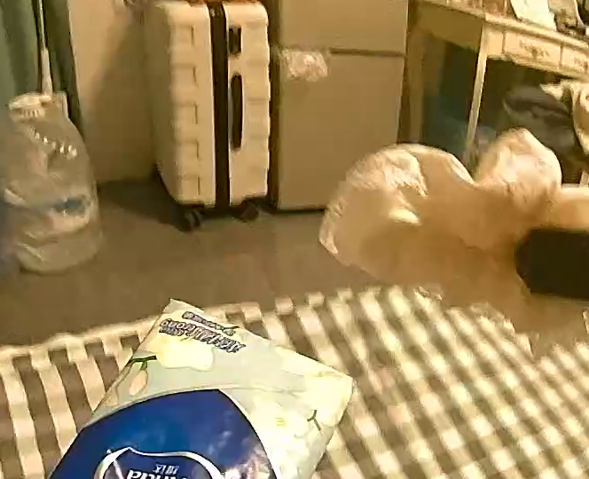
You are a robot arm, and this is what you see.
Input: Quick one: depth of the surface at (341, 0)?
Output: That's 1382 mm.
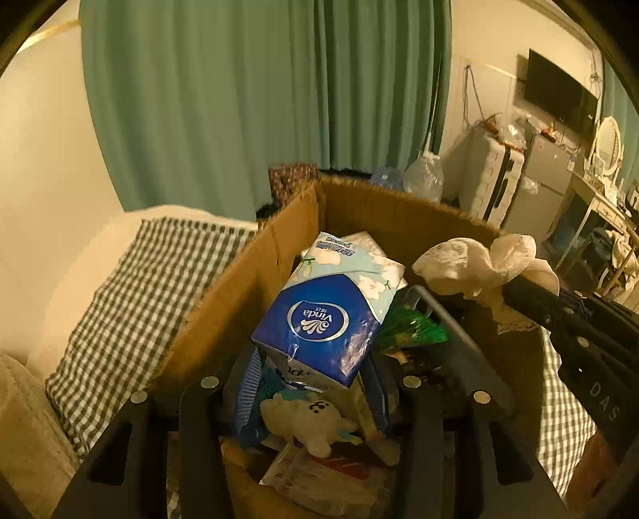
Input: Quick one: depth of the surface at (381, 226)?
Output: That's 233 mm.
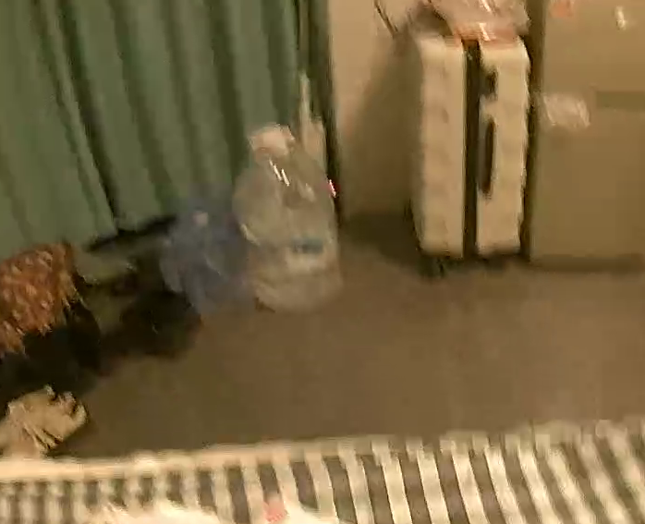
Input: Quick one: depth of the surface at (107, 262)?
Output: That's 1777 mm.
